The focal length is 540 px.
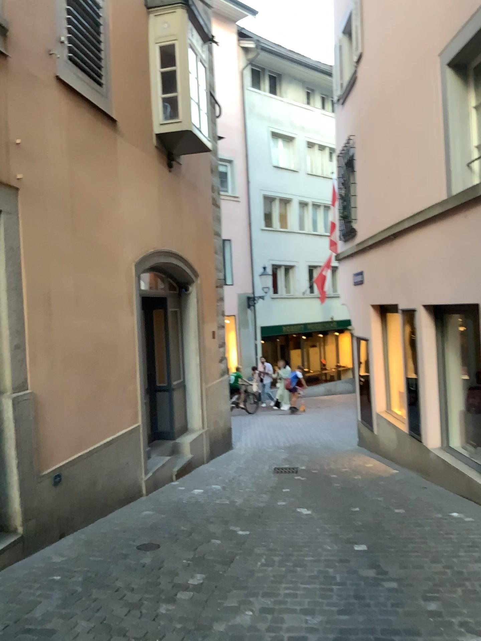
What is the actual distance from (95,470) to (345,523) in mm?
2318

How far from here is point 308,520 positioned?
15.9 ft

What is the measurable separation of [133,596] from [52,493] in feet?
4.68

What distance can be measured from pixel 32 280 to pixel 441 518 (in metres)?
4.08

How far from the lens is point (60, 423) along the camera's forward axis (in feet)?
15.0

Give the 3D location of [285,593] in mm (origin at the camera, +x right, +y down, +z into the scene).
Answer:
(283, 1715, 3291)

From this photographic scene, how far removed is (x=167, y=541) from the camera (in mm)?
4340

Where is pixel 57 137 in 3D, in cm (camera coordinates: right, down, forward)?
(-160, -155, 473)

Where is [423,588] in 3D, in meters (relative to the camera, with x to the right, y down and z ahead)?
(1.13, 1.68, 3.29)

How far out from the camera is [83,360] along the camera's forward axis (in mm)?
4980

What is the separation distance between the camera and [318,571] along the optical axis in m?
3.65

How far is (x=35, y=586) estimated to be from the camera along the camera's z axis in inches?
135

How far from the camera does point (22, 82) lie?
4.22 m

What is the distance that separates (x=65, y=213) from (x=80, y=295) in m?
0.76

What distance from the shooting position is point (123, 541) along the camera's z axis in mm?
4328

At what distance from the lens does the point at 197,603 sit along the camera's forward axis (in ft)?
10.4
